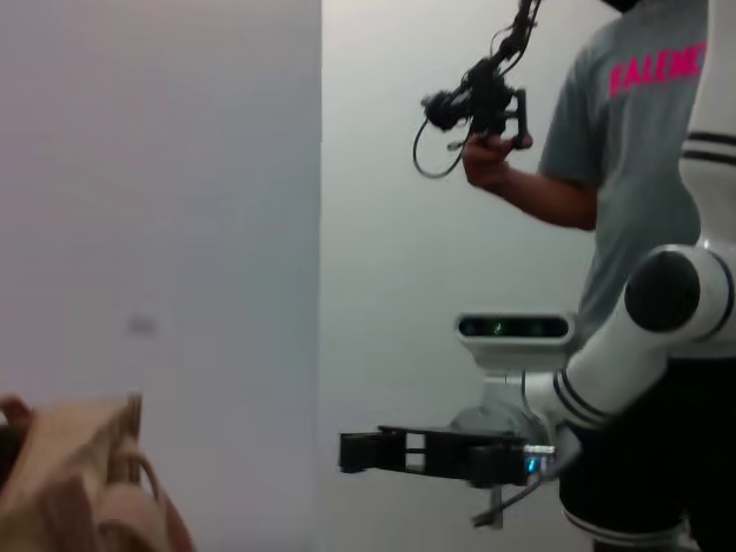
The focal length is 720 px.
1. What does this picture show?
A white robot arm with a dark gripper is in front of a pale wall, with a person in a grey T-shirt beside it holding a black handheld device and a tan bag-like object at the lower left.
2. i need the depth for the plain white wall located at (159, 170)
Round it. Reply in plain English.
The z-distance from the camera to the plain white wall located at (159, 170) is 0.92 m.
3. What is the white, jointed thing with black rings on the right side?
A robot arm
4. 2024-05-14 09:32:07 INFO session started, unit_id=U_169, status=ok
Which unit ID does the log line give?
The unit ID in the log line is U_169.
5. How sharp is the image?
Somewhat blurry and grainy
